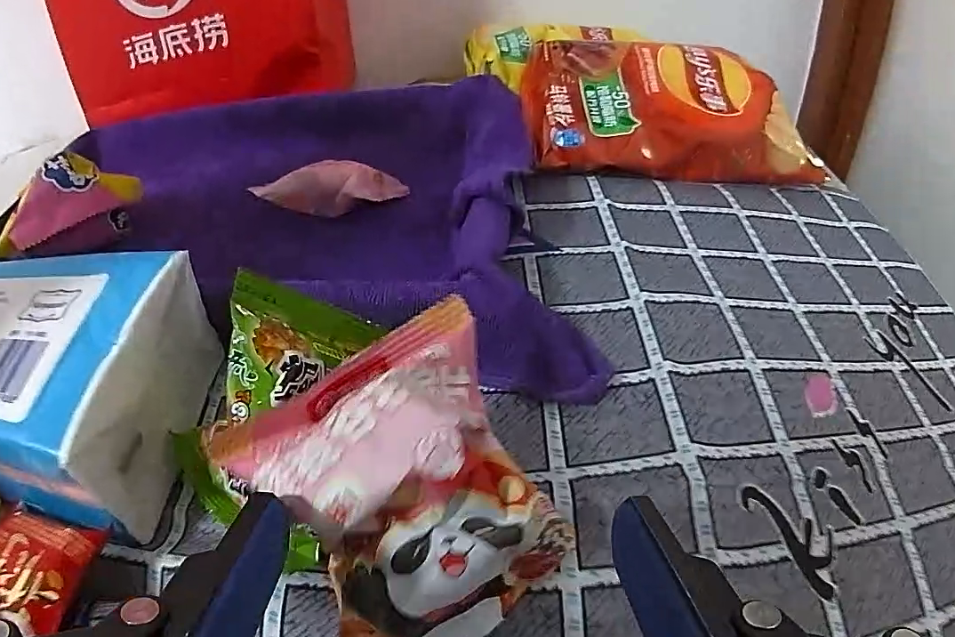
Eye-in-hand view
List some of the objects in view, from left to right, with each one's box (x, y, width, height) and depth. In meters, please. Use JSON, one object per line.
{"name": "purple towel", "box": [74, 77, 539, 325], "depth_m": 0.305}
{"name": "green snack bag", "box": [174, 270, 212, 299], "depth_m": 0.145}
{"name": "pink snack packet", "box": [210, 296, 276, 248], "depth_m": 0.109}
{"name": "pink snack packet", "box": [249, 159, 161, 59], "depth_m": 0.262}
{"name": "yellow chip bag", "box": [465, 24, 181, 69], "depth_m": 0.342}
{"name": "orange chip bag", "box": [520, 40, 306, 144], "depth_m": 0.282}

